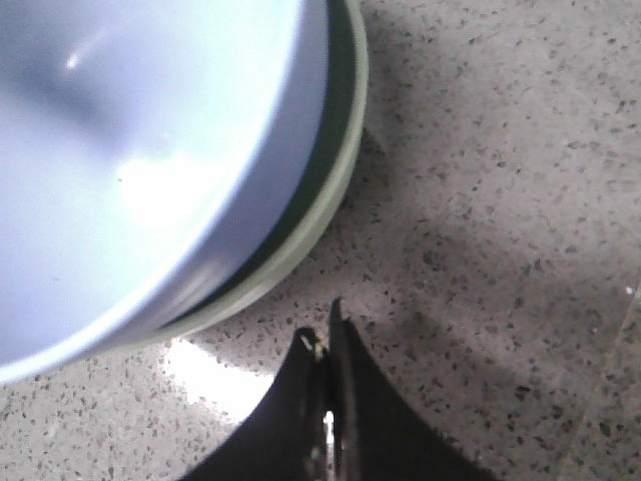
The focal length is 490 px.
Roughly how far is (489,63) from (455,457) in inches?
5.72

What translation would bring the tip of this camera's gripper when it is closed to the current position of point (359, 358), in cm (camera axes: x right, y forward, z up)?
(0.5, -2.2, 0.7)

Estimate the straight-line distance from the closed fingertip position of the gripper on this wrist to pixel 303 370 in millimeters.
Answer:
27

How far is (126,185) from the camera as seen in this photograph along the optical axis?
177 mm

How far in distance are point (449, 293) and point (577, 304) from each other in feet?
0.118

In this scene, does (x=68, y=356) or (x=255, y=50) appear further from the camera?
(x=255, y=50)

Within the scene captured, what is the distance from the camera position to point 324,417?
0.305ft

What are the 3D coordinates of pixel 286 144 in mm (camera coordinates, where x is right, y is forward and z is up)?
(-6, 97, 16)

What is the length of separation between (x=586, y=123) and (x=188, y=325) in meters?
0.137

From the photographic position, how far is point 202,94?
0.574 ft

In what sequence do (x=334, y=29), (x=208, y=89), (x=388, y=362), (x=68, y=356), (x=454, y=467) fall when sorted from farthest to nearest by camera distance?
(x=208, y=89), (x=388, y=362), (x=334, y=29), (x=68, y=356), (x=454, y=467)

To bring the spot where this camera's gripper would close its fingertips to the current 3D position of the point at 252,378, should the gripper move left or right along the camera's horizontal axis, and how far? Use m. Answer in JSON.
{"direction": "left", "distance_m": 0.024}

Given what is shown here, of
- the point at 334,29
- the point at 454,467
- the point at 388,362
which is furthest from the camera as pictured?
the point at 388,362

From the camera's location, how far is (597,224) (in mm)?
150

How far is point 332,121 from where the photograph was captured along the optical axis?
0.125m

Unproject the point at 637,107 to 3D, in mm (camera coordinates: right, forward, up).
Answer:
(102, 158, 38)

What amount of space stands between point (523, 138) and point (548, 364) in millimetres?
71

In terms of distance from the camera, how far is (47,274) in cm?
14.3

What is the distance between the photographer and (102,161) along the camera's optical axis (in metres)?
0.177

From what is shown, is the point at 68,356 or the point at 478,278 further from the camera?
the point at 478,278

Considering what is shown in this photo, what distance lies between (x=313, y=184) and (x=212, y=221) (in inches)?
1.47

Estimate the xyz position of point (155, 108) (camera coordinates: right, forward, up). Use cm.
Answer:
(-5.9, 18.0, 4.4)

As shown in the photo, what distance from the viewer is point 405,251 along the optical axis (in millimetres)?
161

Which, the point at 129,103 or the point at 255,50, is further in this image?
the point at 129,103

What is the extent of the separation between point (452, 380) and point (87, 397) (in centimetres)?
12.2

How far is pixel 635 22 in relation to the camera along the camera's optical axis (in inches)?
6.54

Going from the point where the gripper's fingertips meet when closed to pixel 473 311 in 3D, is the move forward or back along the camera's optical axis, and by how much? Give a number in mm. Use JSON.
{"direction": "forward", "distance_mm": 35}
